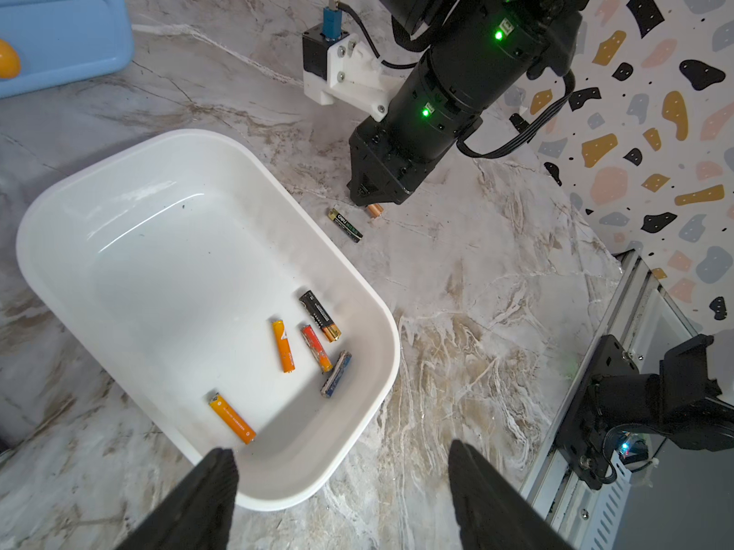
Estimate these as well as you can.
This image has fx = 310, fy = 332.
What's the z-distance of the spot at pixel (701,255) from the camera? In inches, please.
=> Maybe 22.3 inches.
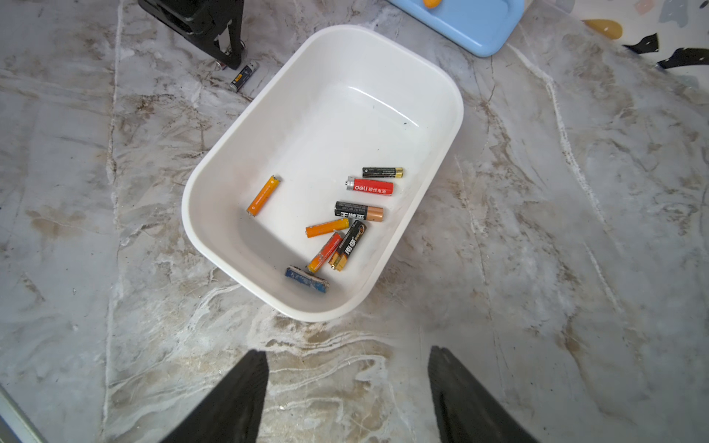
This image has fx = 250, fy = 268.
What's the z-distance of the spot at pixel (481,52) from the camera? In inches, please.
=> Maybe 12.3 inches.
